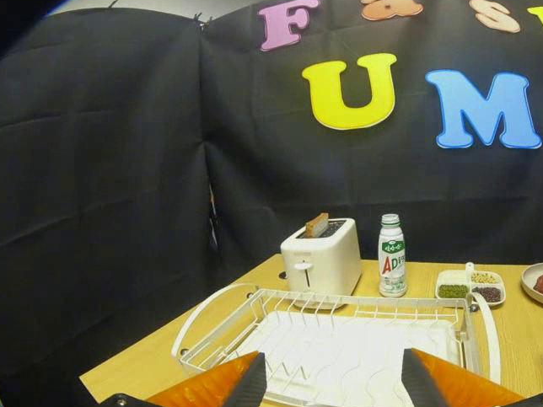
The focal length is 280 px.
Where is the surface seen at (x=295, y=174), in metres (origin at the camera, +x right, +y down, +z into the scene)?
(0.077, -0.111, 0.923)

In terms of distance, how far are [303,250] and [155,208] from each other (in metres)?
0.60

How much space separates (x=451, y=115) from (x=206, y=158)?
0.88 metres

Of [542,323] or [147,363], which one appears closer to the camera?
[542,323]

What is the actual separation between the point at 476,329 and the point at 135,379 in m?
0.60

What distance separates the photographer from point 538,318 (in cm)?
26.4

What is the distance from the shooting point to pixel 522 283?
1.193 ft

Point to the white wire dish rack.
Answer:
(330,337)

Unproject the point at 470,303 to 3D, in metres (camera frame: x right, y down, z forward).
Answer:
(0.280, 0.158, 0.293)

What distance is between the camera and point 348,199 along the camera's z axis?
853 millimetres

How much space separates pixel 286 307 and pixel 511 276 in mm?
532

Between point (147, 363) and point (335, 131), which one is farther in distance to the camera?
point (335, 131)

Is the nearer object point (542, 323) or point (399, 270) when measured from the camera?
point (542, 323)

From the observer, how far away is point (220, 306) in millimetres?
595

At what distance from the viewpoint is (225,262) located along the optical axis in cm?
108.5

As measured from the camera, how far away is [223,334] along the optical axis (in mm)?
450

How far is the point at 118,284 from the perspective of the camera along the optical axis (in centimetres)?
74.2

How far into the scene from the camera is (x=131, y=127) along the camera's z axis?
2.655ft
